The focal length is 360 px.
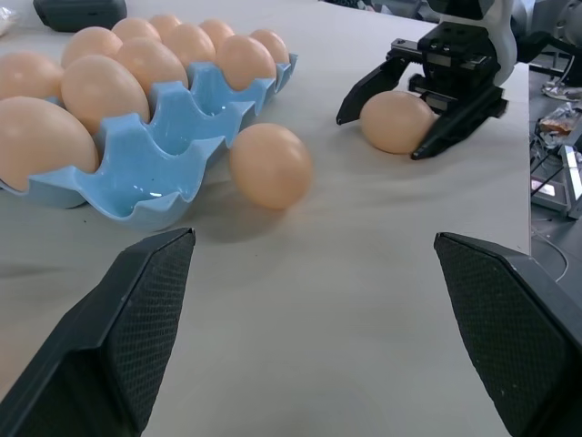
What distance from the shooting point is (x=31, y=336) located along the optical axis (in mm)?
123

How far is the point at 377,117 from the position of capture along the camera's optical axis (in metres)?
0.238

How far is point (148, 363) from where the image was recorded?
0.070 m

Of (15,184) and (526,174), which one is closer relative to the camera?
(15,184)

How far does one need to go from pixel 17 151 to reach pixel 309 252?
5.08 inches

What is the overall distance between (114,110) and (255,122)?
0.367 ft

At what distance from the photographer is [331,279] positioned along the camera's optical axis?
154mm

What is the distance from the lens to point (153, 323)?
73 millimetres

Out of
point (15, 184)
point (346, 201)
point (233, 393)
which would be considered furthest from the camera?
point (346, 201)

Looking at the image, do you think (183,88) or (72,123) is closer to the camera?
(72,123)

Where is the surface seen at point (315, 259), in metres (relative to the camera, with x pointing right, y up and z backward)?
(0.012, -0.018, -0.164)

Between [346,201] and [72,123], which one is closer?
[72,123]

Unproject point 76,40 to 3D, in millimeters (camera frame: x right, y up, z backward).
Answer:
(-136, 116, -229)

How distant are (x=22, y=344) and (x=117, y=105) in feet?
0.393

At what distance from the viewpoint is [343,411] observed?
0.110 meters

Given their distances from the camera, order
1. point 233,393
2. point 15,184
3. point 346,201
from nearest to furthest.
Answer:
point 233,393 → point 15,184 → point 346,201

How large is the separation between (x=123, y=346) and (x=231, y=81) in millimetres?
229

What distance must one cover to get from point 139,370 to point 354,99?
254 millimetres

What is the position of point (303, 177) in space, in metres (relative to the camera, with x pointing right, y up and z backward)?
(0.007, 0.021, -0.176)

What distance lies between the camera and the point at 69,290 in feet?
0.463

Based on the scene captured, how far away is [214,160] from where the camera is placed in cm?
17.9

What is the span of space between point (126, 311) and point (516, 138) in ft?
1.040

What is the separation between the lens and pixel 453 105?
0.829 ft
